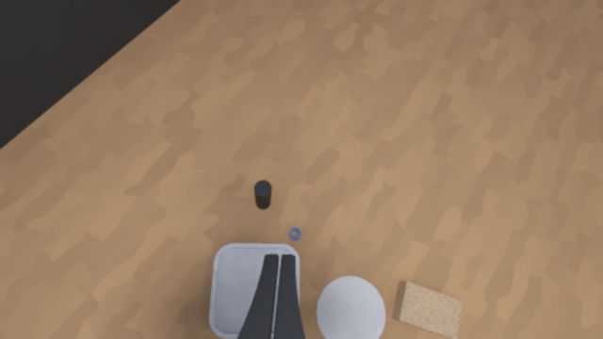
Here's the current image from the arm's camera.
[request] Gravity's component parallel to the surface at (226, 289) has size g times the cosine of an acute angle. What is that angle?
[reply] 90°.
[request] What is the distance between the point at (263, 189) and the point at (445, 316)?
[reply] 29.2 cm.
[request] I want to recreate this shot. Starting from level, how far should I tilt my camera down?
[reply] 70°.
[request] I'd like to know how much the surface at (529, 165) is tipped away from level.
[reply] 0°.
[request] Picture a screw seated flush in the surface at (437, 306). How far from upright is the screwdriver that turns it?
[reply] 0°.
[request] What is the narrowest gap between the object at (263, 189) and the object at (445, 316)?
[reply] 21.5 cm.
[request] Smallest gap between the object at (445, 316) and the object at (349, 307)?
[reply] 0.9 cm.
